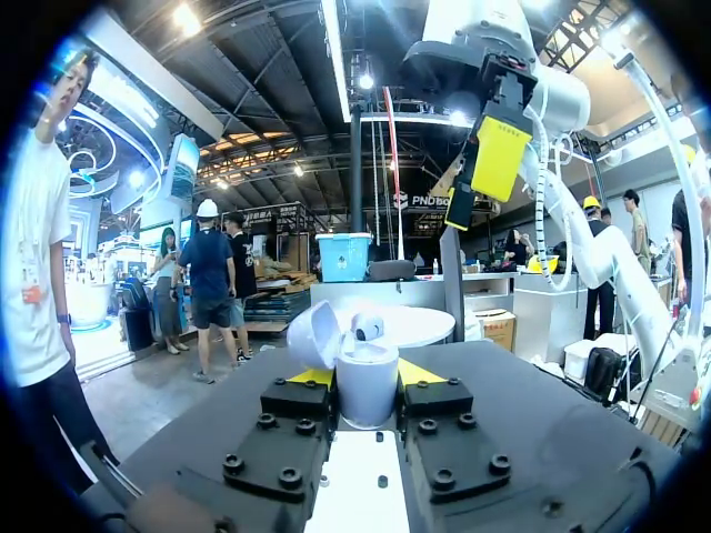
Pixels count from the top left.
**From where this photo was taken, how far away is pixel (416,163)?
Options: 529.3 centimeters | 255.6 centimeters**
529.3 centimeters

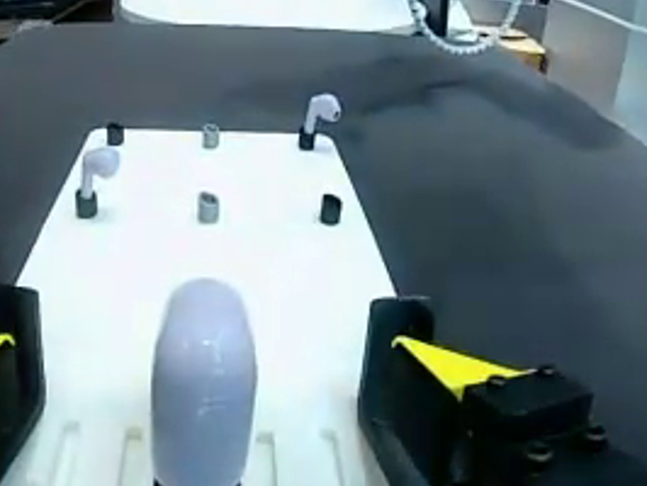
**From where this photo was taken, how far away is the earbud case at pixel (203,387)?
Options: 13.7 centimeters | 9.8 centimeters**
9.8 centimeters

